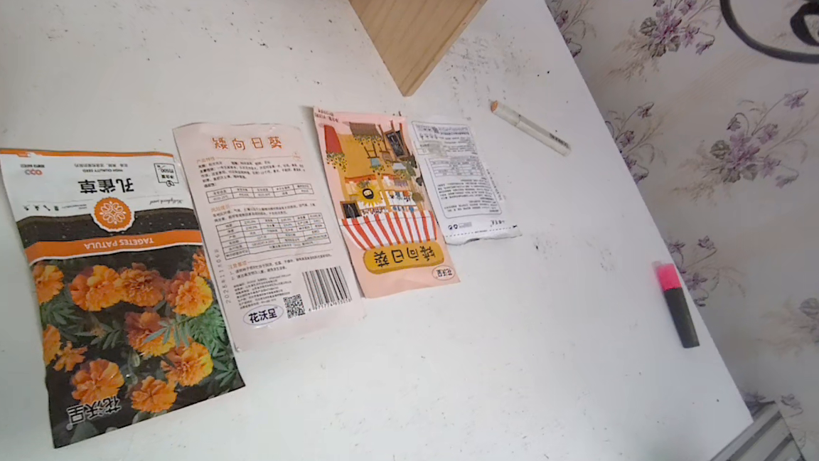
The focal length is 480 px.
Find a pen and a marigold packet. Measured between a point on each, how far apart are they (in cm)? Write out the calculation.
Pen: at (502, 109), depth ≈ 59.5 cm
Marigold packet: at (137, 349), depth ≈ 30.0 cm
Difference in the image plane ≈ 39.6 cm
Depth difference = 59.5 − 30.0 = 29.5 cm
Distance = √(difference in the image plane² + depth difference²) = √(39.6² + 29.5²) = 49.4 cm
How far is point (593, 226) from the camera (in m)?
0.610
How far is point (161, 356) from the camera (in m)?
0.305
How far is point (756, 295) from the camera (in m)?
0.688
